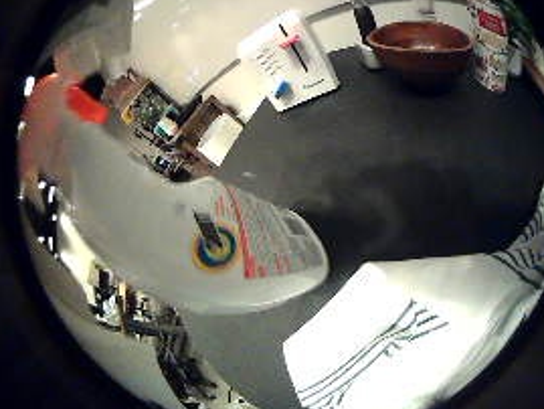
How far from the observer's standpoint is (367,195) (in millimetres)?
158

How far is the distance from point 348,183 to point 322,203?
0.043 m

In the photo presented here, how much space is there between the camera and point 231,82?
0.749 meters

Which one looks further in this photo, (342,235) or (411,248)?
(342,235)

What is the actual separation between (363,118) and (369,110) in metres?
0.021

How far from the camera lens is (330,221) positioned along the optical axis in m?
0.178

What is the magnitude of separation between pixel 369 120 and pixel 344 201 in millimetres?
138

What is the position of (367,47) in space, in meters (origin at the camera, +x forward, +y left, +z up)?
(0.149, -0.175, 0.289)

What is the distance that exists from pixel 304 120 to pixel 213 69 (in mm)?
903

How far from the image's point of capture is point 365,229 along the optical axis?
0.149 metres

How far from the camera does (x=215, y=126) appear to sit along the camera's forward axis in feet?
2.840

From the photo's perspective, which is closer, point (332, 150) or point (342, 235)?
point (342, 235)

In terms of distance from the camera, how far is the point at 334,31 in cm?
25.9

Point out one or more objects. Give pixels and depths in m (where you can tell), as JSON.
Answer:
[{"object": "brown bowl", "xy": [419, 47]}, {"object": "white card", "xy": [290, 59], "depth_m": 0.197}, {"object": "white spray bottle", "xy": [193, 225]}, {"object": "printed carton", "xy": [490, 43]}, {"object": "dark table", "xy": [395, 165], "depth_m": 0.142}, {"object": "white cloth", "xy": [425, 326]}]

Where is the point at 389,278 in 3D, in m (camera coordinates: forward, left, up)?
(0.101, -0.093, -0.068)

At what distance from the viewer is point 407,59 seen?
0.254ft

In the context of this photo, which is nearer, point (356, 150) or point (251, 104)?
point (356, 150)

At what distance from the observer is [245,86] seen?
2.418 feet
